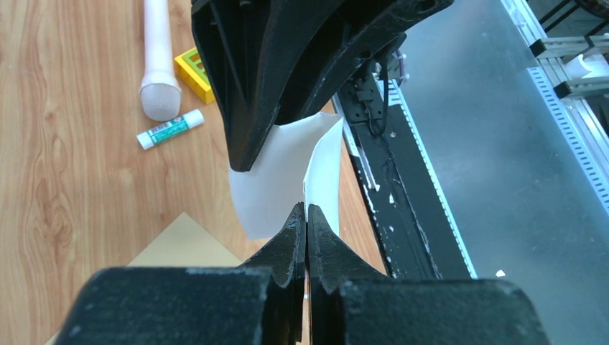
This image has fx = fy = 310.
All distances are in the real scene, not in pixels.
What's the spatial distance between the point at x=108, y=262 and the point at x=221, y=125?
Around 21.1 centimeters.
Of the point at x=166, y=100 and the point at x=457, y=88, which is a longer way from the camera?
The point at x=457, y=88.
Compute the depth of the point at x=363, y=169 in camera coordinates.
Around 46.2 centimeters.
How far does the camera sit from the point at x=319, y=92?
Around 14.4 centimeters.
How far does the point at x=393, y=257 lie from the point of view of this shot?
Around 42.5 centimeters.
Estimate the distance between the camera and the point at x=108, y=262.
Around 33.4 centimeters.
